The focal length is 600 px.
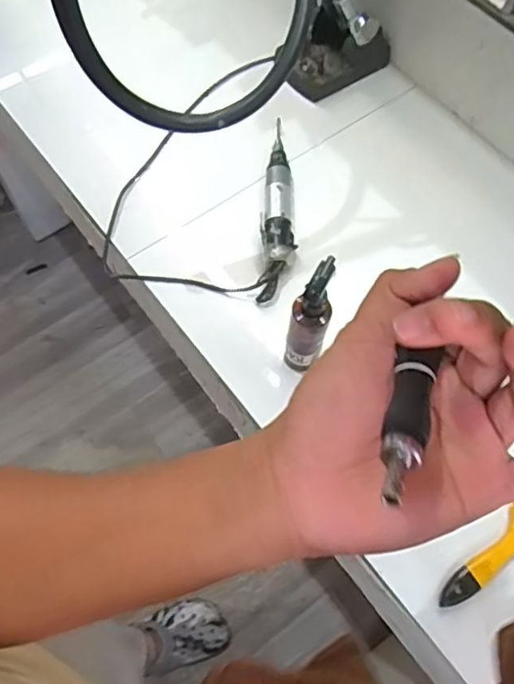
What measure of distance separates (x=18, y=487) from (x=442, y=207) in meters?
0.621

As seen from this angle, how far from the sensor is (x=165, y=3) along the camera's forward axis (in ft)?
3.572

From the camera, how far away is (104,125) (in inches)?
52.26

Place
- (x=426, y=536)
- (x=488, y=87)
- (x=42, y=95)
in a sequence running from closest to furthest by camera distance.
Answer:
(x=426, y=536), (x=488, y=87), (x=42, y=95)

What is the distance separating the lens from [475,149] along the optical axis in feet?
2.566

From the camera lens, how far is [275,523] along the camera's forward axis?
10.10 inches

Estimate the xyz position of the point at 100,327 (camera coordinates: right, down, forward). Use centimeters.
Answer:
(-39.4, -3.5, 151.4)

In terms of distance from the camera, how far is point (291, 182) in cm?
72.7

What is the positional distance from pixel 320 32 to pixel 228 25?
0.424 meters

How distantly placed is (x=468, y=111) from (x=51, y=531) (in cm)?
72.1

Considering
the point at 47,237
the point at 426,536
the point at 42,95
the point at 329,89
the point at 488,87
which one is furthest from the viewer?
the point at 47,237

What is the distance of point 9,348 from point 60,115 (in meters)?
0.556

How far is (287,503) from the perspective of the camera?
253 millimetres

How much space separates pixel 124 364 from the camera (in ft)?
4.874

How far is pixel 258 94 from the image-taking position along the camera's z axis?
51.9cm

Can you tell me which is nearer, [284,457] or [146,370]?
[284,457]

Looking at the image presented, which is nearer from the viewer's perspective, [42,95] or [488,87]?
[488,87]

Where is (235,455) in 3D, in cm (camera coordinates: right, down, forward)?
(-1.0, 5.2, 27.8)

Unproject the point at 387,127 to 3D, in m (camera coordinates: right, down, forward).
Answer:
(0.172, -0.284, 0.803)

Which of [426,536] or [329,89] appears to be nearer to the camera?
[426,536]

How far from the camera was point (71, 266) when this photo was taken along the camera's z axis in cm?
154.8

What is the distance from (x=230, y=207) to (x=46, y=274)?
956 mm

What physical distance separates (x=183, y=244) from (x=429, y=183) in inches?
12.65
